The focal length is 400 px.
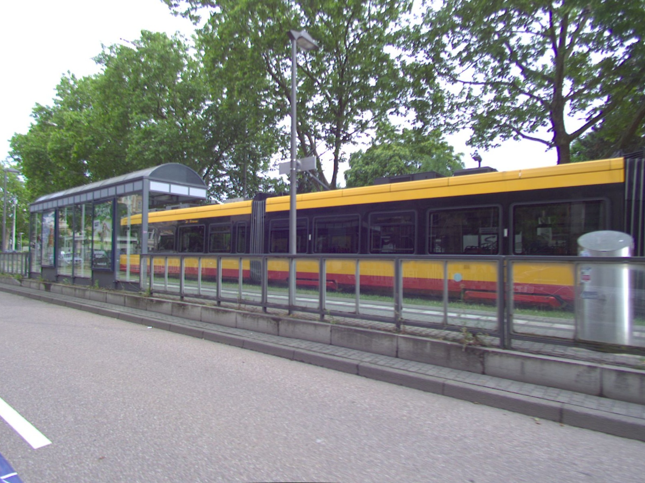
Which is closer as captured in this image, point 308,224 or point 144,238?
point 144,238

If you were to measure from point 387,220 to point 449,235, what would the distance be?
233cm

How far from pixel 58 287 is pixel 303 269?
756cm

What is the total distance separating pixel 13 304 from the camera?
998cm

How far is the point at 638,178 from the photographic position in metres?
8.44

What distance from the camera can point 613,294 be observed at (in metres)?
4.05

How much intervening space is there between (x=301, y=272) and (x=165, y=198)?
4.99 metres

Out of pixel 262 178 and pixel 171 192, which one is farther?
pixel 262 178

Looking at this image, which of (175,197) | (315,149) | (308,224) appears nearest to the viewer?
(315,149)

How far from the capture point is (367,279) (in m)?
12.0

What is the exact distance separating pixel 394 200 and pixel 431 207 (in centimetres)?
114

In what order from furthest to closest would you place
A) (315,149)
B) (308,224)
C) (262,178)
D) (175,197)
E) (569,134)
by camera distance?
(262,178) > (569,134) > (308,224) > (175,197) > (315,149)

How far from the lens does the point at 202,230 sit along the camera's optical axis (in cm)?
2121

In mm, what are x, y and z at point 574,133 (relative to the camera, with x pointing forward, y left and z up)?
(18064, -10777, 4504)

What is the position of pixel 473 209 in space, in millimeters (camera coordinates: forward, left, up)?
(12632, -4580, 961)

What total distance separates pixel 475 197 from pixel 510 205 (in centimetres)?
84

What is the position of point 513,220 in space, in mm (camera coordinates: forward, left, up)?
(9673, -4418, 475)

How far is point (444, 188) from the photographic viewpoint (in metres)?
10.7

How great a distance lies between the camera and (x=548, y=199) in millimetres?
9425

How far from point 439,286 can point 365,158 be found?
41051 millimetres

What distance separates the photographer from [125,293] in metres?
9.10

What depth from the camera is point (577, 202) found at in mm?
11060

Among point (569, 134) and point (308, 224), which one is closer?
point (308, 224)
